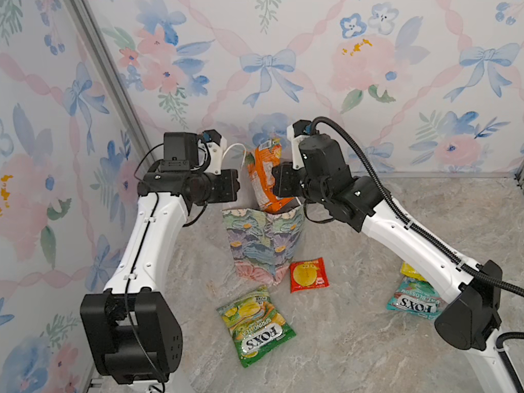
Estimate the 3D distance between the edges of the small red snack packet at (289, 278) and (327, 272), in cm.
10.1
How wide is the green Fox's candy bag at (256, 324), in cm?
11.8
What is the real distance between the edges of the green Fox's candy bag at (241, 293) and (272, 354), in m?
0.165
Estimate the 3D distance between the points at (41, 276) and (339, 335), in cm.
63.1
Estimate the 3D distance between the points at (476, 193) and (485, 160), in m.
0.124
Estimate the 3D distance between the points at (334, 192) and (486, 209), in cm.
69.9
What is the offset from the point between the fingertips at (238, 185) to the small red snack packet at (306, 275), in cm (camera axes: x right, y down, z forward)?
15.3, 22.4, 11.5
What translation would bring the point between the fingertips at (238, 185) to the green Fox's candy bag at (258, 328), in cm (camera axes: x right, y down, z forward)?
4.4, 32.9, 0.9
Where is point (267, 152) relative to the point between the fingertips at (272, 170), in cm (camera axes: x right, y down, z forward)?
-1.0, -3.8, 0.3
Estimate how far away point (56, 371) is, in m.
0.770
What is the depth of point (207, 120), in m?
1.114
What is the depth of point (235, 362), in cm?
85.9
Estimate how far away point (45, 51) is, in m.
0.774
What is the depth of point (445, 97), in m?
1.061
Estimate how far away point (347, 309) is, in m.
0.950
